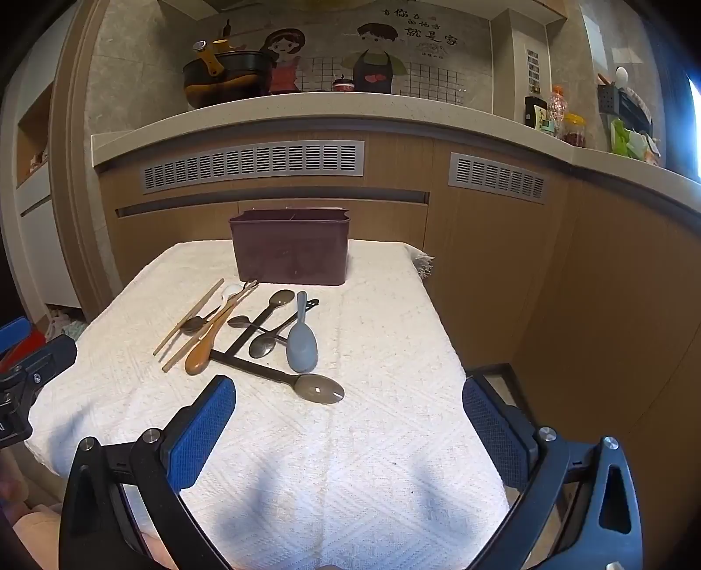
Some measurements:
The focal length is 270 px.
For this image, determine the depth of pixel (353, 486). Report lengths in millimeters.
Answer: 164 millimeters
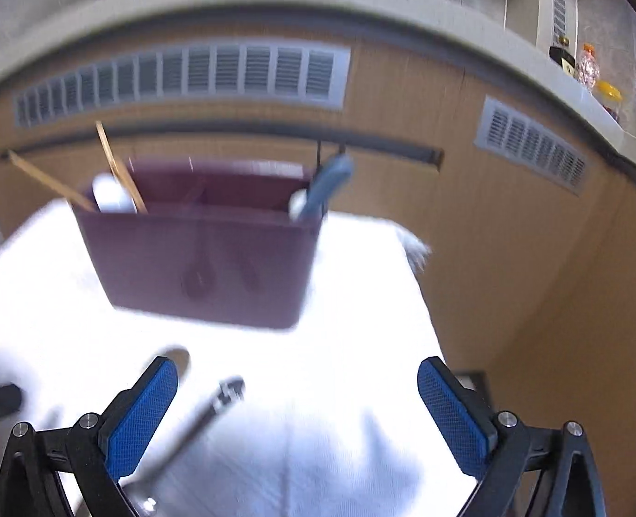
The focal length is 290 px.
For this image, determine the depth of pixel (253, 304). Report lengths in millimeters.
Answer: 199 millimeters
